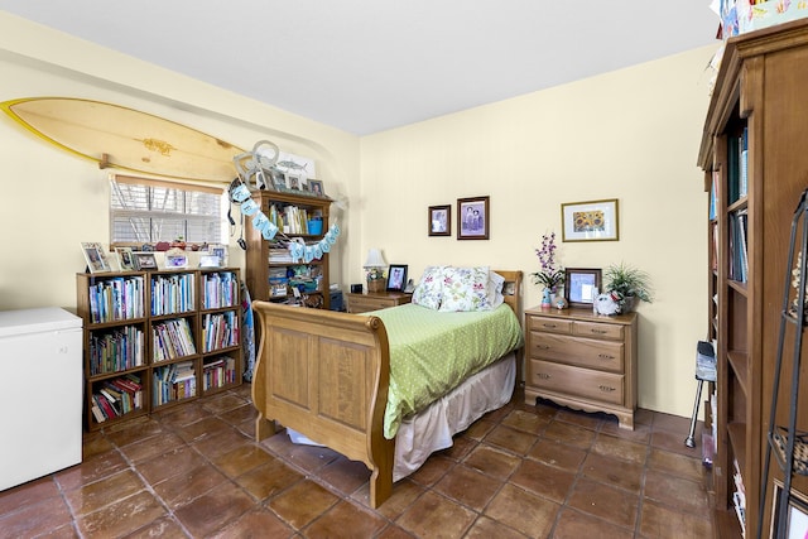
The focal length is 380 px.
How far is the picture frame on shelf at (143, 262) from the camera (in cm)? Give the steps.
Endpoints: (132, 261), (156, 261)
Real size ≈ 18.4 cm
Size in pixels = 156 - 132 = 24 px
Distance = focal length · real size / size in pixels = 380 · 18.4 / 24 = 291.3 cm
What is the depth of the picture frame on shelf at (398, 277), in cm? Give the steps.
Endpoints: (397, 264), (397, 291)
Real size ≈ 30.5 cm
Size in pixels = 291 - 264 = 27 px
Distance = focal length · real size / size in pixels = 380 · 30.5 / 27 = 429.3 cm
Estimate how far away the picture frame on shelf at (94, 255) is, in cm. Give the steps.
Endpoints: (92, 242), (99, 272)
Real size ≈ 21.8 cm
Size in pixels = √((99 - 92)² + (272 - 242)²) = 31 px
Distance = focal length · real size / size in pixels = 380 · 21.8 / 31 = 267.2 cm
